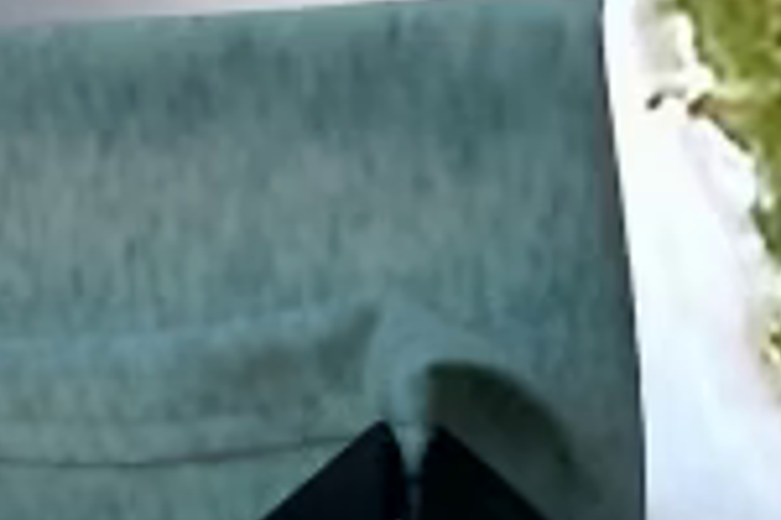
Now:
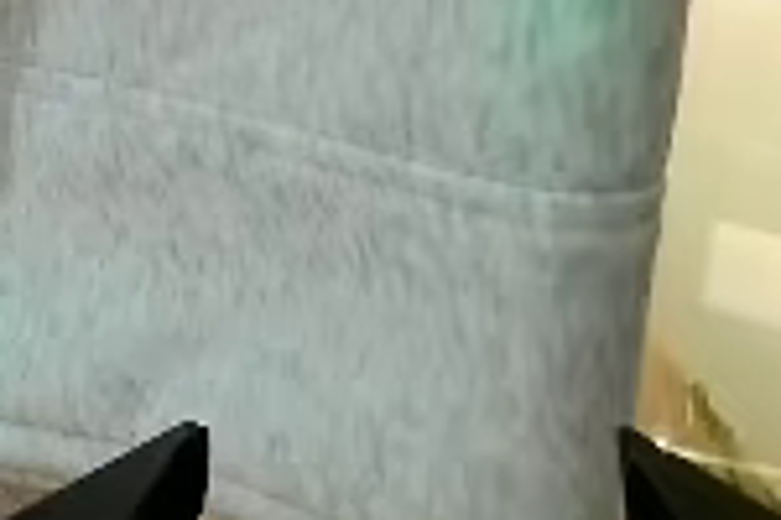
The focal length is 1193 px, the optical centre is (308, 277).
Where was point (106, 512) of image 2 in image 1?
on the gripper
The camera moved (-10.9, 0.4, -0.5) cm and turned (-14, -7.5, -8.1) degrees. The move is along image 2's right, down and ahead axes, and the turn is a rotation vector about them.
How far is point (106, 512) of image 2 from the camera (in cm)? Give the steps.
In image 1: it moves with the camera, so can't triangulate
Depth: about 13.4 cm
